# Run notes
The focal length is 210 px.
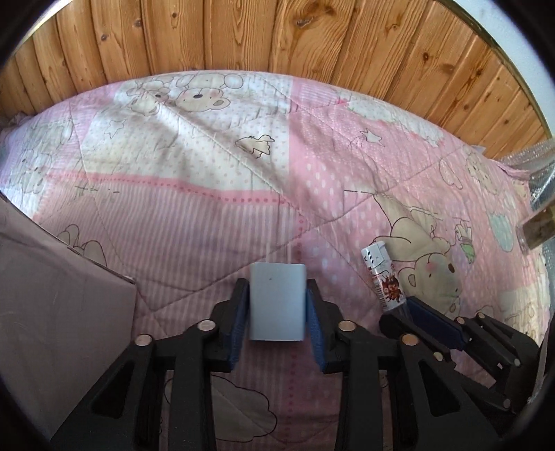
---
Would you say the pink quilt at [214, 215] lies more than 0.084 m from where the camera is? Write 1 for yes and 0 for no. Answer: 1
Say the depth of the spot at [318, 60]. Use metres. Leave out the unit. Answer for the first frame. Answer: 0.219
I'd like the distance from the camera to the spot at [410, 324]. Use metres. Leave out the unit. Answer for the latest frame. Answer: 0.098
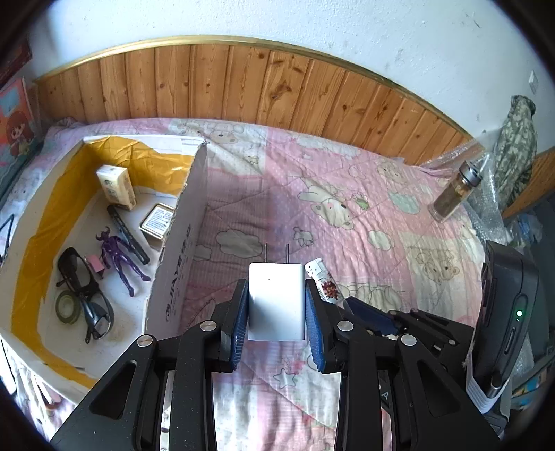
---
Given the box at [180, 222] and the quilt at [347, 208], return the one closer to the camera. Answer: box
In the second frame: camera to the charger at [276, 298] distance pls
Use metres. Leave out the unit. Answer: 0.107
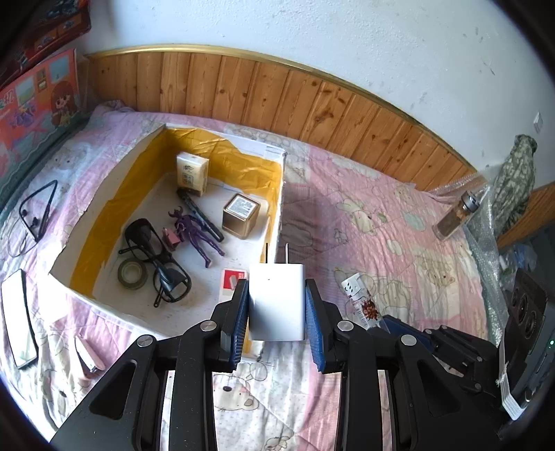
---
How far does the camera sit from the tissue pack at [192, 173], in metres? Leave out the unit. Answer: 0.339
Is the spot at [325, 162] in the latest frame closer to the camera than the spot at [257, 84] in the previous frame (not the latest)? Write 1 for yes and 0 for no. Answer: 0
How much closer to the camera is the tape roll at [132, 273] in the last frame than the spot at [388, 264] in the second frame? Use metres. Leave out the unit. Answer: 0.084
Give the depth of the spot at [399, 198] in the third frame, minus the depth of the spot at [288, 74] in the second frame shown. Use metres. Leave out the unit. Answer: 0.199
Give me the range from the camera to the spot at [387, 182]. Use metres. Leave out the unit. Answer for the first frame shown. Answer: 0.177
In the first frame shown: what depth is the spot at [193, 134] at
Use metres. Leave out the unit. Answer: 0.172
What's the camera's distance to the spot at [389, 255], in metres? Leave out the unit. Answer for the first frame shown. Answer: 0.143
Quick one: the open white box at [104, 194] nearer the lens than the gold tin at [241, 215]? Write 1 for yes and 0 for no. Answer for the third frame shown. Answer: 1
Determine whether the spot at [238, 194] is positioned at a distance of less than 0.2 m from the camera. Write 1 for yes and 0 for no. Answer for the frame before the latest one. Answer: 0
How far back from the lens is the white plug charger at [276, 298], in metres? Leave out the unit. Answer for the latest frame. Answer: 0.108
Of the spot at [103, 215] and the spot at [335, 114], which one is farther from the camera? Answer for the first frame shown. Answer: spot at [335, 114]
